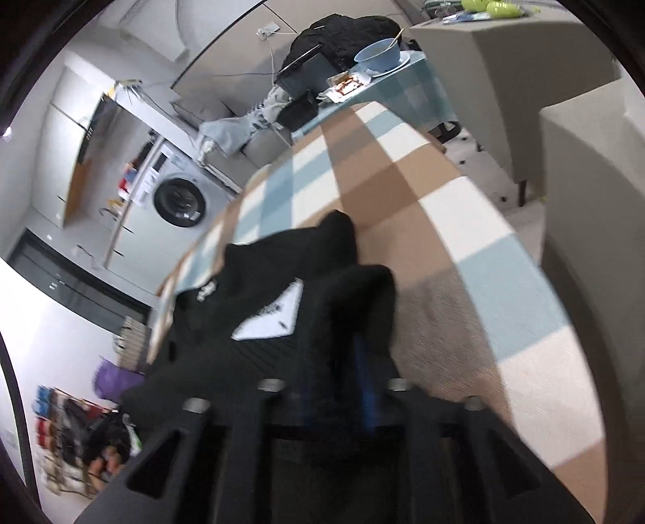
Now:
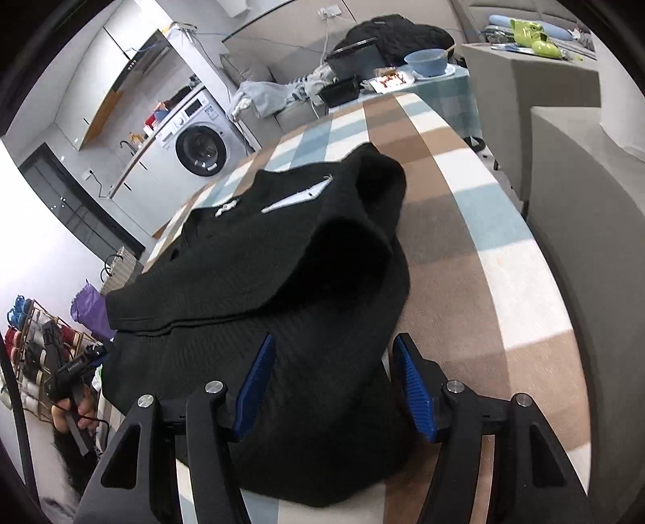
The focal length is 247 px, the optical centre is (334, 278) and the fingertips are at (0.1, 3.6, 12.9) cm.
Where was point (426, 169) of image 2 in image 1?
[414, 226]
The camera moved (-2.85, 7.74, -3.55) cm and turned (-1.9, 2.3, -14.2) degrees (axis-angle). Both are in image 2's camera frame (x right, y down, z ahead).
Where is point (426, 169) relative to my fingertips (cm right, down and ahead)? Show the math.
In image 1: (414, 226)
Lens distortion: too large to triangulate
Estimated depth: about 21.6 cm
Right of the camera: about 9.2 cm
Down from the camera: about -10.9 cm
Offset = (right, down, depth) - fingertips = (9.2, -10.9, 21.6) - (0.1, 3.6, 12.9) = (9.1, -14.5, 8.7) cm
Would the fingertips close on that exact spot? no
